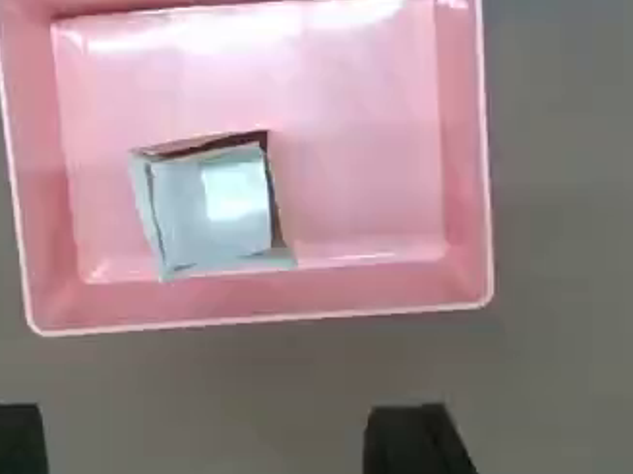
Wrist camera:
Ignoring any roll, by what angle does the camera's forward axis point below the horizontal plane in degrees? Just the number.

78

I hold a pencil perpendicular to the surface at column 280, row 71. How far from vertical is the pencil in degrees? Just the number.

0

